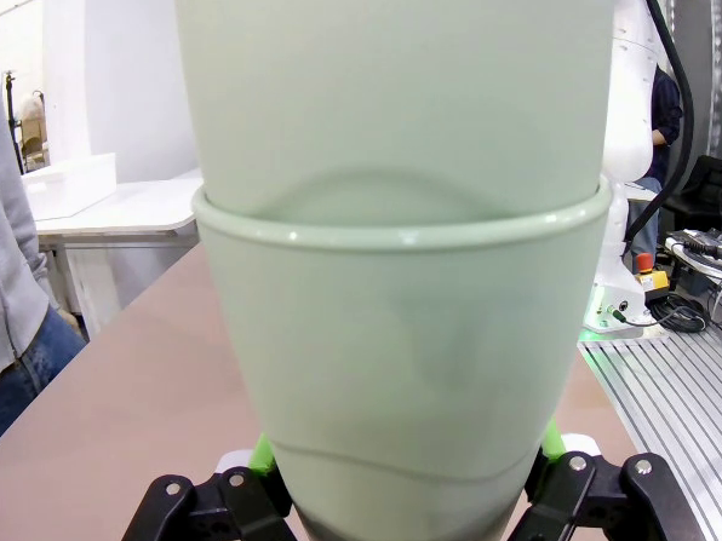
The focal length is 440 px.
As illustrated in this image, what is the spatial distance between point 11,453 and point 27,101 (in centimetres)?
286.0

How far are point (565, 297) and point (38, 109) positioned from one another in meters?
3.08

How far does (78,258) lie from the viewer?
1.92 meters

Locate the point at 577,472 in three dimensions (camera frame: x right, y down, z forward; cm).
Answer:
(5.0, 4.7, 8.6)

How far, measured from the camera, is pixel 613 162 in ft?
2.00

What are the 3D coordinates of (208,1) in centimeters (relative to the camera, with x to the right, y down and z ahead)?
(-1.9, -3.4, 4.7)

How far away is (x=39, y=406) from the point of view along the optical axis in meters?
0.36

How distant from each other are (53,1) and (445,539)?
237.0 cm

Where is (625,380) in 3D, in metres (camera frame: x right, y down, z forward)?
(0.439, 0.182, 0.623)

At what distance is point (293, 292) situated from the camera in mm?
58

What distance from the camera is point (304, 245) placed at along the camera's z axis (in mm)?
54

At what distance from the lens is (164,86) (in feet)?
7.52

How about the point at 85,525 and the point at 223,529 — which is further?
the point at 85,525

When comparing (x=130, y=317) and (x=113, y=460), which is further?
(x=130, y=317)

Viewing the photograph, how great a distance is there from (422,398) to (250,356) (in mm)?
29

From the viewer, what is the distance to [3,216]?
40.9cm

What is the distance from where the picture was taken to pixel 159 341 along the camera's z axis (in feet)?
1.63

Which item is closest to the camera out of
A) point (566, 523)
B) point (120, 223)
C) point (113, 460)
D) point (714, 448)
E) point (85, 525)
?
point (566, 523)

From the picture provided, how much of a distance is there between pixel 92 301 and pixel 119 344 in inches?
73.88

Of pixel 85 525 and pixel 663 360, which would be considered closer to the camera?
pixel 85 525

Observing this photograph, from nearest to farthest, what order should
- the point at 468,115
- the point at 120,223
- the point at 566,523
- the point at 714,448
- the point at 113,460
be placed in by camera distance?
the point at 468,115 < the point at 566,523 < the point at 113,460 < the point at 714,448 < the point at 120,223

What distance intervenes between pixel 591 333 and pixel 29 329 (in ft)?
3.04

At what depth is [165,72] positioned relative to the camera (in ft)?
7.46
